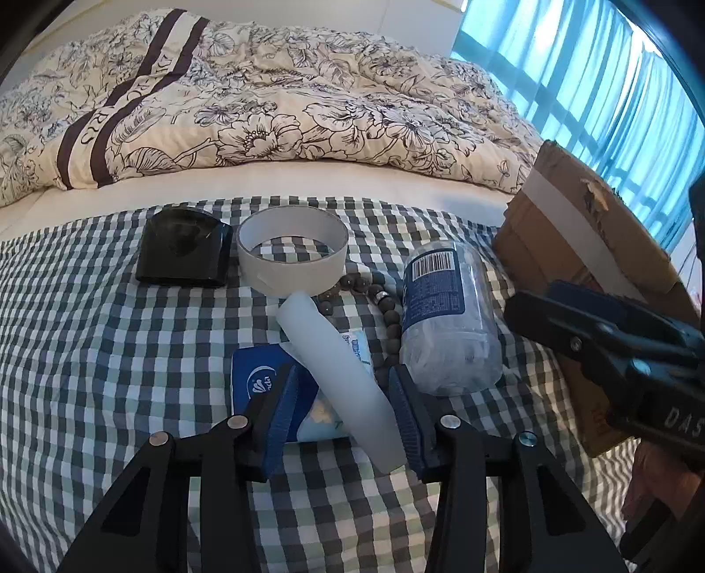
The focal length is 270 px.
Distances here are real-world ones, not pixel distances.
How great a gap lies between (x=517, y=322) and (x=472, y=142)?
404 mm

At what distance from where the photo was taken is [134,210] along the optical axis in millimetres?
212

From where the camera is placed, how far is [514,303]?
0.331 ft

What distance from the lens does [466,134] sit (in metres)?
0.364

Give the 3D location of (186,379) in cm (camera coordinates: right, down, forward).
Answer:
(-9.0, 4.5, 13.6)

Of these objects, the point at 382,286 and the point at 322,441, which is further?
the point at 382,286

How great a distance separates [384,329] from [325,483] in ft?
0.362

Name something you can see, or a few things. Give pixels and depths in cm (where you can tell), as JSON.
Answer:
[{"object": "checked cloth", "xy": [110, 353], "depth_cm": 12.9}, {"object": "floral quilt", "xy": [265, 97], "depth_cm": 30.6}, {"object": "blue tissue pack", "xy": [265, 384]}, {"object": "white tube", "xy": [339, 375], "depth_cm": 11.2}, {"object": "bed", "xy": [309, 176], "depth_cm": 31.0}, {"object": "black case", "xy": [183, 249], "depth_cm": 16.2}]

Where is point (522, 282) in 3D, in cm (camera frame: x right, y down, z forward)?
(19.2, -2.1, 24.1)

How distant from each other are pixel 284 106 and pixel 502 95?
66.2 cm

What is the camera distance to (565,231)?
0.173 meters

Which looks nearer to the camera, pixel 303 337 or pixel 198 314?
pixel 303 337

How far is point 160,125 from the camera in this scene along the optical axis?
0.806ft

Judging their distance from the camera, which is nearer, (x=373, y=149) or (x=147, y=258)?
(x=147, y=258)

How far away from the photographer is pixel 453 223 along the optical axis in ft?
0.914

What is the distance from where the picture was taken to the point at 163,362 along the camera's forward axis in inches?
5.43

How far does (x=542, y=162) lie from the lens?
0.606 feet

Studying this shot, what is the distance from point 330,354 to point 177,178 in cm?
31.5
